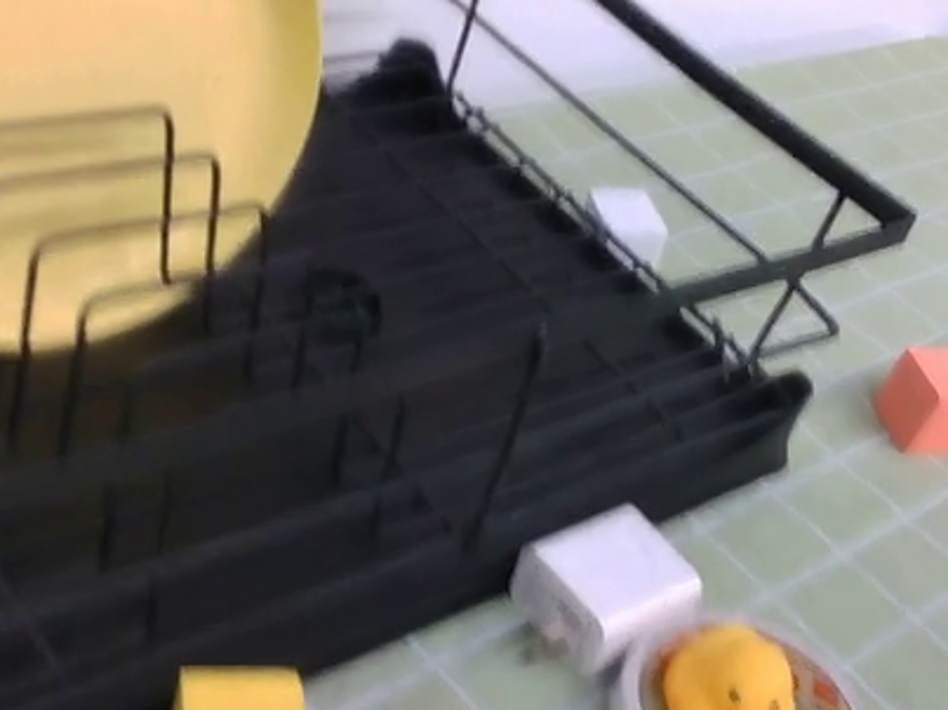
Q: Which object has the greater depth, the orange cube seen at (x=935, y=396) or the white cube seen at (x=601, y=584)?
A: Between the orange cube seen at (x=935, y=396) and the white cube seen at (x=601, y=584), the one lying at greater depth is the orange cube.
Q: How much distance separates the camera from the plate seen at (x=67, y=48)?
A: The scene depth at the plate seen at (x=67, y=48) is 49.6 centimetres.
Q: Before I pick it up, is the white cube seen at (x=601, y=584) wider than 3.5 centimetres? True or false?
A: true
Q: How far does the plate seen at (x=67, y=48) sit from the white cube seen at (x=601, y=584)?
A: The white cube seen at (x=601, y=584) and the plate seen at (x=67, y=48) sit about 26.6 centimetres from each other.
